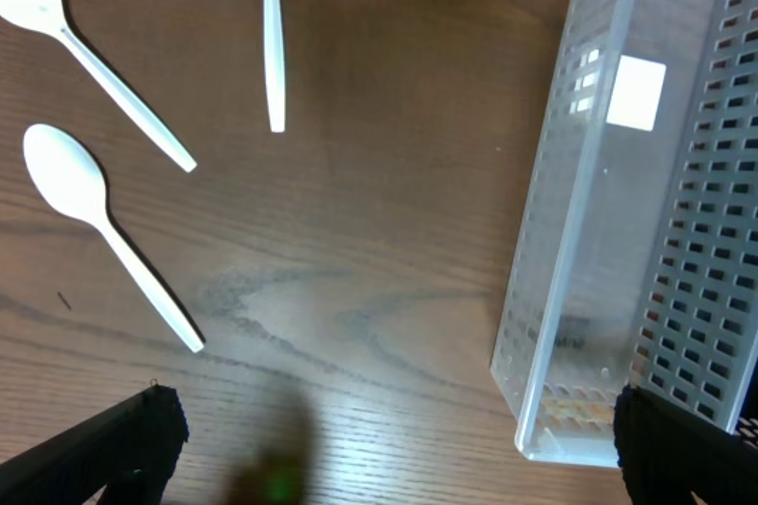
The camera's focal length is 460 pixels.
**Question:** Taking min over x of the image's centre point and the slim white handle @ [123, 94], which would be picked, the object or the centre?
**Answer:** the object

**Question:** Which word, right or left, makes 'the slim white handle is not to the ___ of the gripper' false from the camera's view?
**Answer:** left

